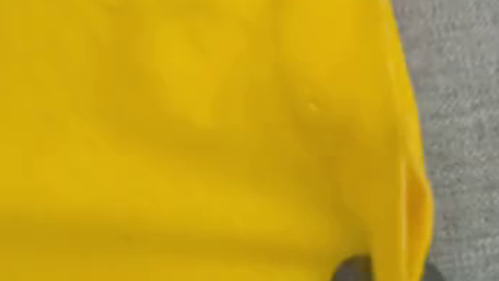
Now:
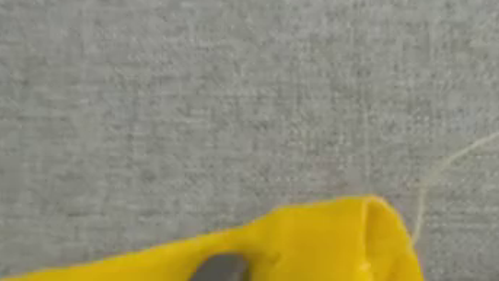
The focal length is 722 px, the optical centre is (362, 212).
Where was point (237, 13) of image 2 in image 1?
out of view
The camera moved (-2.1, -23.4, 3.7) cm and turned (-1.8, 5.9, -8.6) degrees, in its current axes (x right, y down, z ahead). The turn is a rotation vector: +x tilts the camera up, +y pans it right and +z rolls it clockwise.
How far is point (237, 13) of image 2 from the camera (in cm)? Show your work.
Same point in image 1: out of view, so can't triangulate
Depth by eye ~ 11.4 cm
